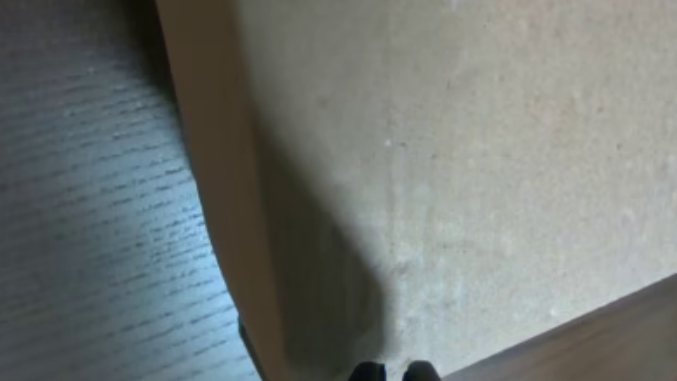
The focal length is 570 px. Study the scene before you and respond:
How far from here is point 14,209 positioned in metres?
0.168

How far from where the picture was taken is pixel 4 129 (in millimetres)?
159

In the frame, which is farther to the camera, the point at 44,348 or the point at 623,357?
the point at 623,357

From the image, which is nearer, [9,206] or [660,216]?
[660,216]

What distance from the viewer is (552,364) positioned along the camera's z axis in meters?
0.310

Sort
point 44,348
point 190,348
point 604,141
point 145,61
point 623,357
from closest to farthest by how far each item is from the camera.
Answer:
point 604,141, point 145,61, point 44,348, point 190,348, point 623,357

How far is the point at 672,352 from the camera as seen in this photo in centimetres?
36.5

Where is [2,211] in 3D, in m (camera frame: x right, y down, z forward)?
(-0.094, 0.006, 0.167)

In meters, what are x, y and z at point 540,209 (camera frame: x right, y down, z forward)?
(0.038, 0.004, 0.104)

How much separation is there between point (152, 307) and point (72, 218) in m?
0.042

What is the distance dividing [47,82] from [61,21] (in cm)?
1.7

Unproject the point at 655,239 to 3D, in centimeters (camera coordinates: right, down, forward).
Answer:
(7.1, 1.1, 12.0)

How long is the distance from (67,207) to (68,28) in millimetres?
52

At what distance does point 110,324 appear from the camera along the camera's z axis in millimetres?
194

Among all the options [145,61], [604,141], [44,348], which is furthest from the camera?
[44,348]

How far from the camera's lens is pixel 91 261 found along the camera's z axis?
0.183 metres

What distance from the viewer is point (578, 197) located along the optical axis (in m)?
0.106

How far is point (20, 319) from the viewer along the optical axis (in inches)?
7.15

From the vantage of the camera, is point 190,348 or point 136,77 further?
point 190,348

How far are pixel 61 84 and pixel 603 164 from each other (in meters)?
0.139

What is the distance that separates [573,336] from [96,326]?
24.3cm

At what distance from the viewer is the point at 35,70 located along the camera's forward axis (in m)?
0.156

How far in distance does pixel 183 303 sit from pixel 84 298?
0.031 m
